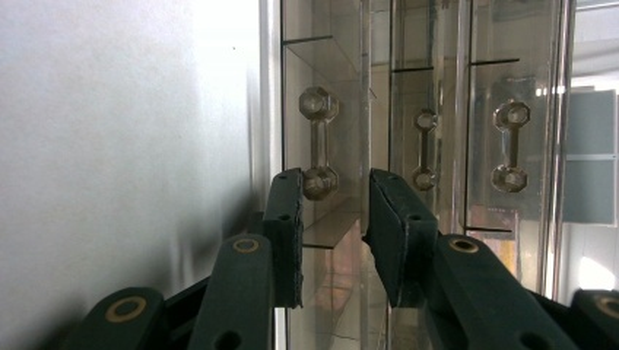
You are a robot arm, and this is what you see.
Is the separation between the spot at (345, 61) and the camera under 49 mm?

No

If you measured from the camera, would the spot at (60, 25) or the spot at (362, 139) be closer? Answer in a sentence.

The spot at (60, 25) is the nearer one.

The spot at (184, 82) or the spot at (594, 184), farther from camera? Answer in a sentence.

I think the spot at (594, 184).

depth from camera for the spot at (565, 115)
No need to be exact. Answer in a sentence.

I'd estimate 125 mm.

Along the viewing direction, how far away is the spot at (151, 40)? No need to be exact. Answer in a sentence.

It's roughly 63 mm from the lens.

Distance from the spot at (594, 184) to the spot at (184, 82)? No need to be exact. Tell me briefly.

Somewhere around 2158 mm.

